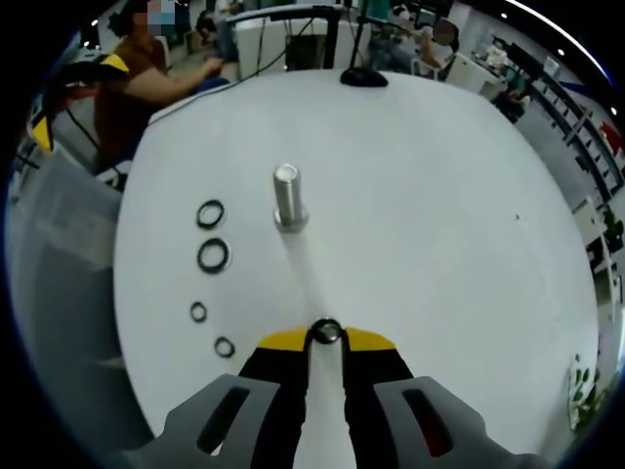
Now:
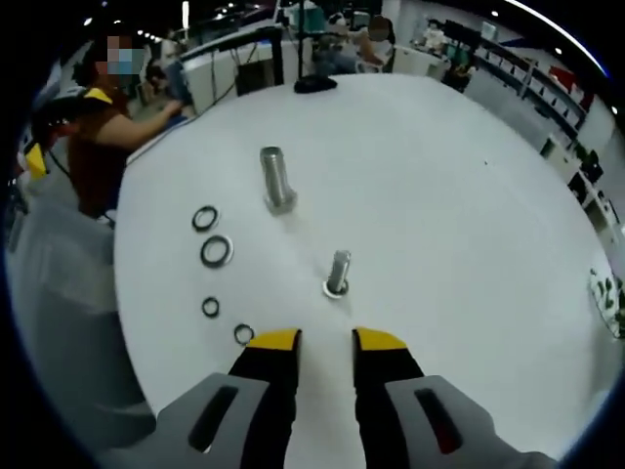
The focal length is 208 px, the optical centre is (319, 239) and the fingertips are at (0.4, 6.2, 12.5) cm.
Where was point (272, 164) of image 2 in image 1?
[287, 188]
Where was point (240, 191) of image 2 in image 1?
[252, 192]
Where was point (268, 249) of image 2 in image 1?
[266, 268]
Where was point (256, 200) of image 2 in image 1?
[266, 208]
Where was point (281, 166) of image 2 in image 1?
[296, 189]
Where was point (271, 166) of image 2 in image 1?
[285, 190]
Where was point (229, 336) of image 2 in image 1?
[210, 346]
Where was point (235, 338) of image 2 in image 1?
[216, 350]
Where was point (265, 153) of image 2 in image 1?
[280, 177]
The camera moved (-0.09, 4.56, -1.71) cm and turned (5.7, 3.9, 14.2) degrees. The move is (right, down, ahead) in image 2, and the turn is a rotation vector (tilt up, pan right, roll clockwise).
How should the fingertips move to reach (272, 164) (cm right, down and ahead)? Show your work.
Match in image 1: (287, 188)
Lens distortion: small
Without the rotation = (287, 188) rotated by (-5.7, -3.9, -14.2) degrees = (264, 220)
Parallax in y = 220 - 164 = 56 px
Pixels from centre = 220 - 239 = -19 px
Depth = (focal length * move down - pixels from centre * move ahead) / parallax = (208 * 4.56 - (-19) * (-1.71)) / 56 = (948.48 - 32.49) / 56 = 915.99 / 56 = 16.4 cm
Right of the camera ≈ -3.9 cm
Down from the camera ≈ -6.3 cm
From the fingertips = (right, down, depth) - fingertips = (-3.9, -6.3, 16.4) - (0.4, 6.2, 12.5) = (-4.3, -12.5, 3.9) cm
If I closed now, would that point be between the fingertips? no
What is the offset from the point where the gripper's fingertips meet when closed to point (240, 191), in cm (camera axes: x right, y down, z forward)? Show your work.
Match in image 1: (252, 192)
Lens distortion: small
Without the rotation = (252, 192) rotated by (-5.7, -3.9, -14.2) degrees = (230, 232)
Parallax in y = 232 - 191 = 41 px
Pixels from centre = 232 - 239 = -7 px
Depth = (focal length * move down - pixels from centre * move ahead) / parallax = (208 * 4.56 - (-7) * (-1.71)) / 41 = (948.48 - 11.97) / 41 = 936.51 / 41 = 22.8 cm
Right of the camera ≈ -9.3 cm
Down from the camera ≈ -5.5 cm
From the fingertips = (right, down, depth) - fingertips = (-9.3, -5.5, 22.8) - (0.4, 6.2, 12.5) = (-9.7, -11.7, 10.3) cm
If I closed now, would that point be between the fingertips? no
